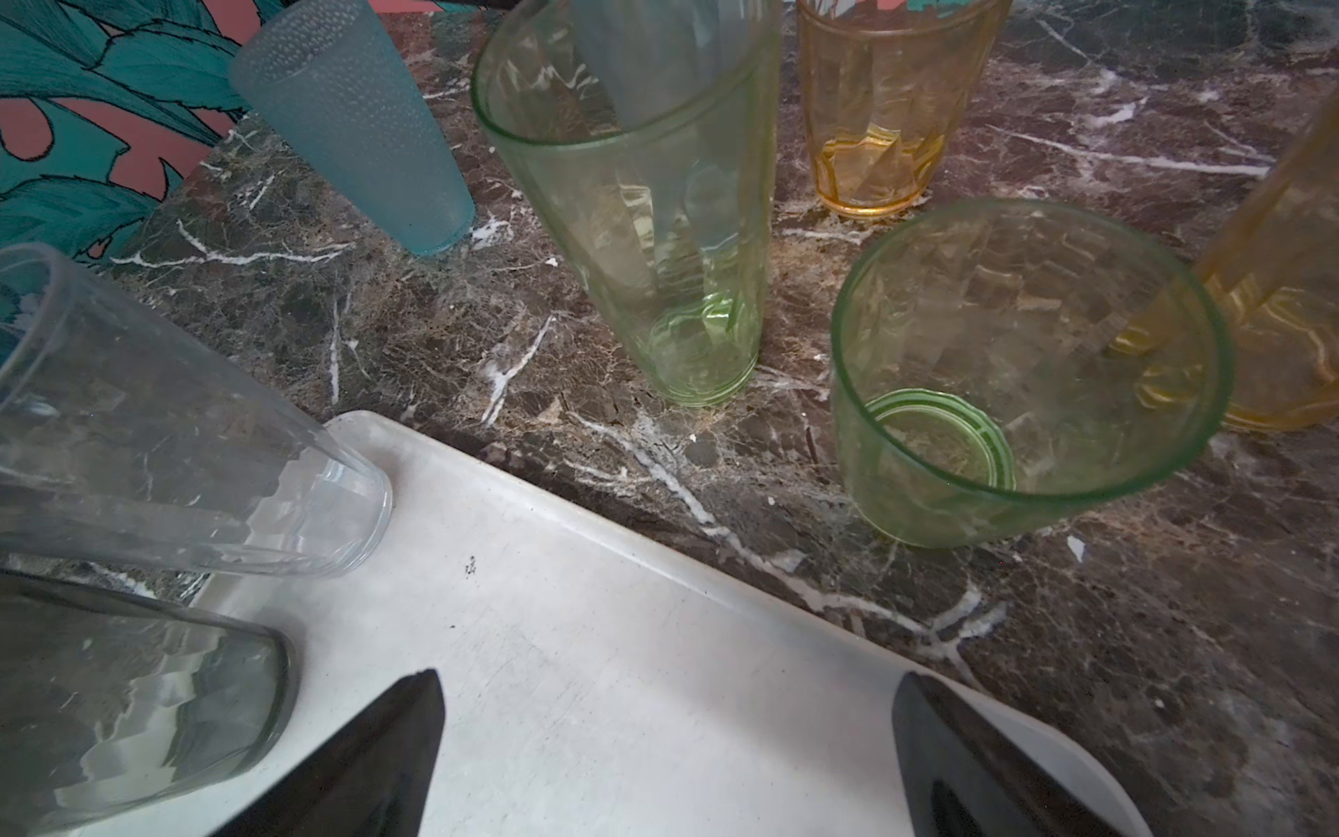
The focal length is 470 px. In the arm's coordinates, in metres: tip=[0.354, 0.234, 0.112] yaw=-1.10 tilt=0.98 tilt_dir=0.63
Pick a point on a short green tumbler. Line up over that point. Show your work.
Short green tumbler: at (997, 416)
Where the gripper would land: (723, 703)
Error right in the picture ≈ 0.117 m
Error up in the picture ≈ 0.094 m
Picture right, in the arm's axes = (cos(yaw), sin(yaw)) = (cos(-1.10), sin(-1.10)) = (0.454, -0.891)
Picture up, in the arm's axes = (-sin(yaw), cos(yaw)) = (0.891, 0.454)
Move = error right × picture right + error up × picture up = 0.117 × (0.454, -0.891) + 0.094 × (0.891, 0.454) = (0.137, -0.062) m
New position = tip + move = (0.354, 0.234) + (0.137, -0.062) = (0.491, 0.172) m
Distance to move = √(0.137² + (-0.062)²) = 0.150 m
Lined up before moving (within 0.02 m)? 0.150 ≥ 0.02, so no
